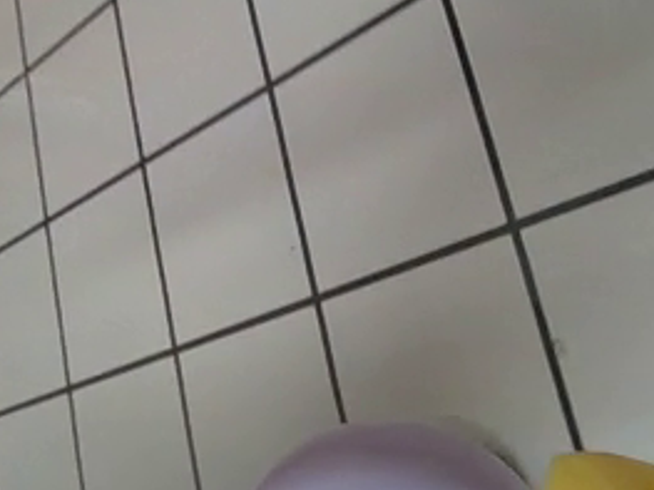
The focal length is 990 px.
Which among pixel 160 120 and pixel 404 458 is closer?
pixel 404 458

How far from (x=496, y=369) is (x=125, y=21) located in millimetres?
286

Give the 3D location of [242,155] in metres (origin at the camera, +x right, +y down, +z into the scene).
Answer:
(-0.040, -0.042, 0.461)

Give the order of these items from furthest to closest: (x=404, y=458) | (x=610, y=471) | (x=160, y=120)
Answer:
(x=160, y=120) > (x=404, y=458) > (x=610, y=471)

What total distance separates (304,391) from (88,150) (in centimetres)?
20.8

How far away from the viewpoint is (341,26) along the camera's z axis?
41.9 centimetres

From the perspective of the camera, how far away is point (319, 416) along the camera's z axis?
426 millimetres

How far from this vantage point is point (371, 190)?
408 millimetres

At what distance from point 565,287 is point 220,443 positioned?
19.2cm

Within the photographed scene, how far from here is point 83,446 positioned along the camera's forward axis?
54.4 cm

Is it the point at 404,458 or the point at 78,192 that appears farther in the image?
the point at 78,192

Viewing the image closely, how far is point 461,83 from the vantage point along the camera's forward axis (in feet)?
1.245

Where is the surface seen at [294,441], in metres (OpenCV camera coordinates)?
(-0.015, 0.084, 0.436)

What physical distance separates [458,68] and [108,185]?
0.234m

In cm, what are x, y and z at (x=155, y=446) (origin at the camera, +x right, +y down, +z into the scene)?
(-8.7, 10.1, 50.0)

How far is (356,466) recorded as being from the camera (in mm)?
148

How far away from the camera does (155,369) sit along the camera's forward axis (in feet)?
1.646

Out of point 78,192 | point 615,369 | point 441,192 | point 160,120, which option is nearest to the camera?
point 615,369

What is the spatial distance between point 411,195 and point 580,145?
7.2 centimetres

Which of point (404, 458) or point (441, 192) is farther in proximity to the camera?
point (441, 192)

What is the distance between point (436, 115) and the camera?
15.21 inches

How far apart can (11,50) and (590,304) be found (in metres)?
0.420

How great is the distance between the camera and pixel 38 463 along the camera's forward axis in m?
0.576
